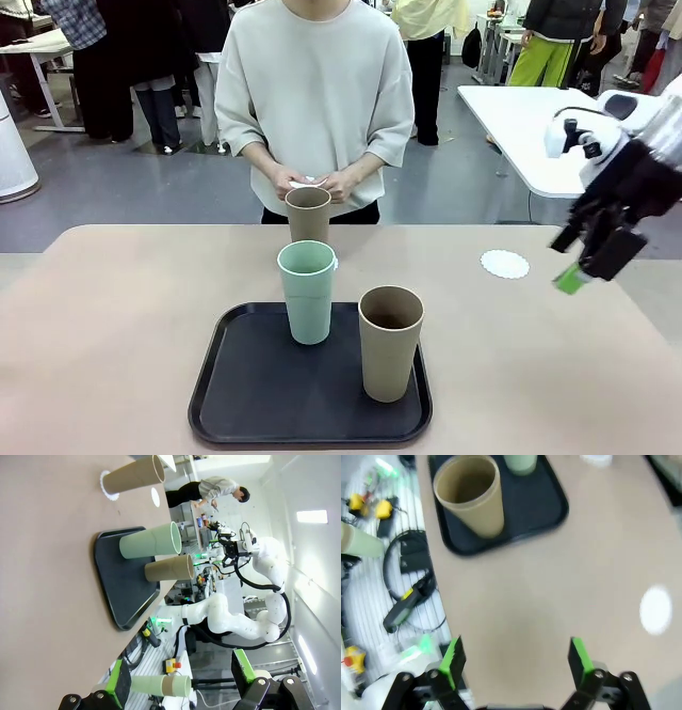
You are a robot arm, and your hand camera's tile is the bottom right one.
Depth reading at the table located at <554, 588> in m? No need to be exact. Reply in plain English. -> The camera is separated from the table located at <554, 588> by 0.36 m.
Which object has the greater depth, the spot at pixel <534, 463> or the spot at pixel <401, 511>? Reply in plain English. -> From the camera's viewpoint, the farther of the spot at pixel <534, 463> and the spot at pixel <401, 511> is the spot at pixel <401, 511>.
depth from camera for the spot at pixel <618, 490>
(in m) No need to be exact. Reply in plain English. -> In camera coordinates, the spot at pixel <618, 490> has a depth of 0.35 m.
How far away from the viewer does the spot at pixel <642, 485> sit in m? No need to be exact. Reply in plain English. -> From the viewpoint of this photo, the spot at pixel <642, 485> is 0.34 m away.
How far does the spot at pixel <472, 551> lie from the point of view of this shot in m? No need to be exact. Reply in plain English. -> The camera is separated from the spot at pixel <472, 551> by 0.36 m.
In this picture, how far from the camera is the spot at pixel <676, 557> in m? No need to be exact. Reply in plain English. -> The spot at pixel <676, 557> appears at a camera distance of 0.33 m.
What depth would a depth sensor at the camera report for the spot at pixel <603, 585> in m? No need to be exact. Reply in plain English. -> Seen from the camera, the spot at pixel <603, 585> lies at a depth of 0.35 m.
